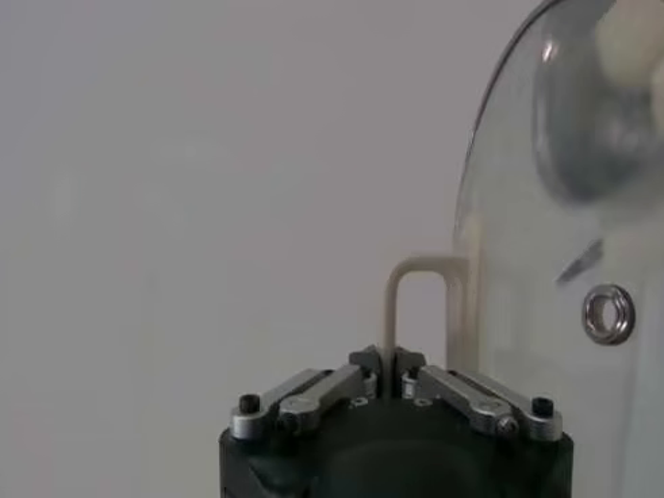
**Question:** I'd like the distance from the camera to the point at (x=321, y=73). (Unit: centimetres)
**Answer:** The depth of the point at (x=321, y=73) is 58.0 centimeters.

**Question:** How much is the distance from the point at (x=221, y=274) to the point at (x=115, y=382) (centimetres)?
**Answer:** The Euclidean distance from the point at (x=221, y=274) to the point at (x=115, y=382) measures 18.9 centimeters.

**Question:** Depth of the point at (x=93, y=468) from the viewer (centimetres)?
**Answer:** The point at (x=93, y=468) appears at a camera distance of 56.2 centimeters.

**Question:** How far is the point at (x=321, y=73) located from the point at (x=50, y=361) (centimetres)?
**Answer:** The real-world distance between the point at (x=321, y=73) and the point at (x=50, y=361) is approximately 50.4 centimeters.

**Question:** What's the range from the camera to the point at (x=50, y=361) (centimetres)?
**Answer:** The camera is separated from the point at (x=50, y=361) by 58.1 centimeters.

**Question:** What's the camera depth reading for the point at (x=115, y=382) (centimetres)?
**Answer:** The camera depth at the point at (x=115, y=382) is 57.0 centimeters.

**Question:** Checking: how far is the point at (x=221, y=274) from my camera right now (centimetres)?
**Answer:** From the viewpoint of this photo, the point at (x=221, y=274) is 57.0 centimeters away.

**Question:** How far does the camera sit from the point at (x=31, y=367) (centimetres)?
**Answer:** Seen from the camera, the point at (x=31, y=367) lies at a depth of 58.2 centimeters.

